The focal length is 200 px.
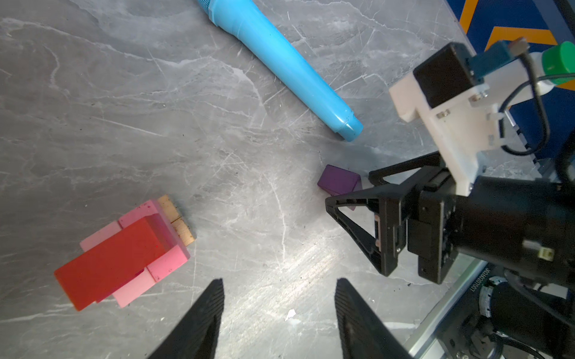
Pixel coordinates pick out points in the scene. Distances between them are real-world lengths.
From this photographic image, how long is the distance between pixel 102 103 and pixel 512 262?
350mm

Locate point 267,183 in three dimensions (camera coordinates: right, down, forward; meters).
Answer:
(-0.015, 0.008, 0.232)

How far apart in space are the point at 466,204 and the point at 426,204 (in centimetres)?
3.3

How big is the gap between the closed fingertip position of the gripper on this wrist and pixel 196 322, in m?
0.04

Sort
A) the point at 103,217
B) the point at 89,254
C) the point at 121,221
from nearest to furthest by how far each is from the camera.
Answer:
the point at 89,254 → the point at 121,221 → the point at 103,217

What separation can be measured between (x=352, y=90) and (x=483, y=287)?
0.31 metres

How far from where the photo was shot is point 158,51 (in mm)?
220

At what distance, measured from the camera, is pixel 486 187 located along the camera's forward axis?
13.8 centimetres

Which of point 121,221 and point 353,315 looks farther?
point 121,221

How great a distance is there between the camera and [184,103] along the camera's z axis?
0.722ft

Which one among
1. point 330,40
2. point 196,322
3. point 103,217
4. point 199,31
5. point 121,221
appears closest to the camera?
point 196,322

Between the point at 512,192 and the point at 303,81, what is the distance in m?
0.19

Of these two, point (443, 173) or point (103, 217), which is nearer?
point (443, 173)

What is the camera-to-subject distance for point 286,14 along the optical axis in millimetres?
264

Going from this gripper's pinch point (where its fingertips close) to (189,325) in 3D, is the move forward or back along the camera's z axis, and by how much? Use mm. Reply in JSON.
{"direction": "back", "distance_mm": 27}

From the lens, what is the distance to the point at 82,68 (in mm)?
201

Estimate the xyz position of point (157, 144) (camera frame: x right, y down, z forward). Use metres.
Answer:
(-0.126, -0.030, 0.209)

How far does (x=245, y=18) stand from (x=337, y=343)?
0.35m

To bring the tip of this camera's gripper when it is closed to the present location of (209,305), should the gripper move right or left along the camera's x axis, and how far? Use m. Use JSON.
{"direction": "left", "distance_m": 0.026}

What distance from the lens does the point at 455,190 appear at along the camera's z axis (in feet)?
0.47

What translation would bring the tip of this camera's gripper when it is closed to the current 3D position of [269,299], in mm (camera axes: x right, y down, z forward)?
(-11, 74, 124)

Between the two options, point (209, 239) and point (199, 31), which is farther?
point (199, 31)

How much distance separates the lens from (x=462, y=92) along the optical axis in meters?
0.13

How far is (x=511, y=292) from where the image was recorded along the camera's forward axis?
0.25m

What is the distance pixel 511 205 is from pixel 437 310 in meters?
0.22

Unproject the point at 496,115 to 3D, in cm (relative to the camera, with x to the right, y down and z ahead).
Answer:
(13.9, -3.6, 12.9)

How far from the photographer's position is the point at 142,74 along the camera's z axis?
213mm
